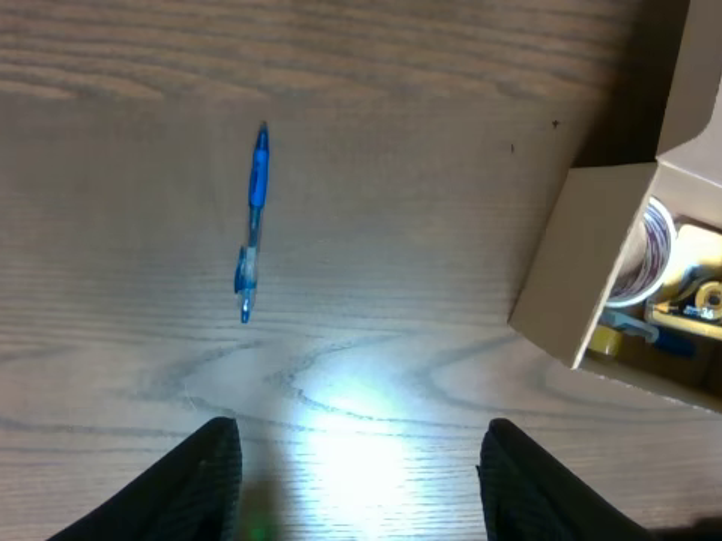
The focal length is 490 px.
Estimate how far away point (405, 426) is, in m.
0.405
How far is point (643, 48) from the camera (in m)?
0.369
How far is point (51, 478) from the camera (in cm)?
38.4
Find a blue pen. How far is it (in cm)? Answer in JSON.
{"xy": [244, 280], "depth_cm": 36.9}
